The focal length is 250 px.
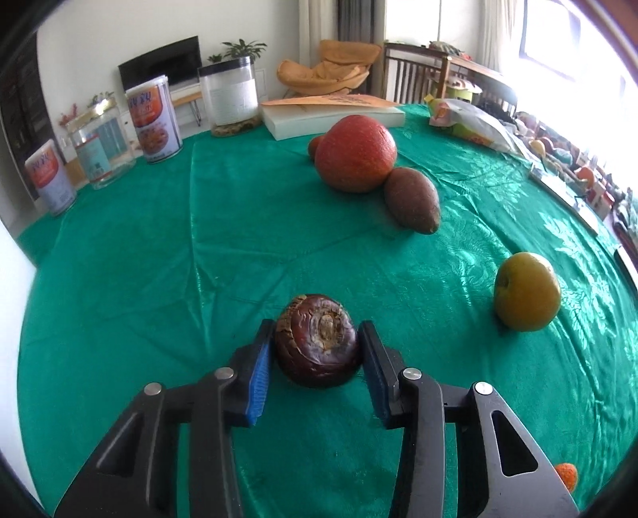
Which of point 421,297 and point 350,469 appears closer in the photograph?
point 350,469

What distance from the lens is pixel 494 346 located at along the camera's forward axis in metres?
0.114

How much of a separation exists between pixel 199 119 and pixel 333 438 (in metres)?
2.630

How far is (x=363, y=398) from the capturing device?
0.104 m

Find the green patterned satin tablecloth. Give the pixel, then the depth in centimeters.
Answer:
[160,259], 16.1 centimeters

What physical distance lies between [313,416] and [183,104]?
2598mm

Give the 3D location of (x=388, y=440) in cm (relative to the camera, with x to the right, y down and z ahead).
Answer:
(3.4, 8.3, 9.0)

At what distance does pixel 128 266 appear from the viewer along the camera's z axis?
15.7cm

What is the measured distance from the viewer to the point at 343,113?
0.287 meters

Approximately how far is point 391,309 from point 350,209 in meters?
0.090

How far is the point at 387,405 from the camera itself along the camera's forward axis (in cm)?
6.6

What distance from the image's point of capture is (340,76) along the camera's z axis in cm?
134.7

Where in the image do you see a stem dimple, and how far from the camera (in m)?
(504, 281), 0.116 m

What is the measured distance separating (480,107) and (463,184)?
0.608m

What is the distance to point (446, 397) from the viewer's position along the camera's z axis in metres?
0.066

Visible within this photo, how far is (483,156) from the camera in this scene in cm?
27.8

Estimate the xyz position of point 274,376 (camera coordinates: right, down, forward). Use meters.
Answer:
(-0.020, 0.056, 0.112)

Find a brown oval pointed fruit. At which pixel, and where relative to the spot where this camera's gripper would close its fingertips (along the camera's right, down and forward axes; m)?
(413, 199), offset (0.067, -0.079, 0.026)

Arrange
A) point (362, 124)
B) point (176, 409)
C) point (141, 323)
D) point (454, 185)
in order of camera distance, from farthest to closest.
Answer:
1. point (454, 185)
2. point (362, 124)
3. point (141, 323)
4. point (176, 409)

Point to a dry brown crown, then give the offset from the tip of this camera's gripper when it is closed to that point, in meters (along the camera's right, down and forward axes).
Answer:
[317, 341], offset (0.001, -0.003, -0.034)

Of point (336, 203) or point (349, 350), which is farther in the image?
point (336, 203)
